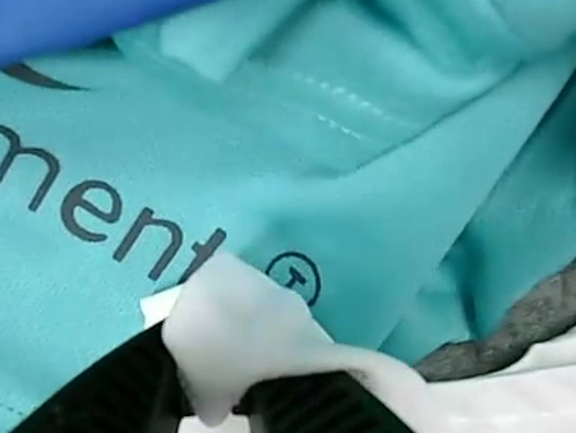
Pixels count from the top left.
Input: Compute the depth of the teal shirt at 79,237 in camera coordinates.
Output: 5.4 inches.
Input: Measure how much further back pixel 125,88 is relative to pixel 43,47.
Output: 1.4 inches.
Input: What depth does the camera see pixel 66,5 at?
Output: 3.2 inches.
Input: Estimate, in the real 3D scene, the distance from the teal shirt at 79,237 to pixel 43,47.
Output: 2.3 inches.
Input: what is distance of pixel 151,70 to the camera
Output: 3.9 inches.
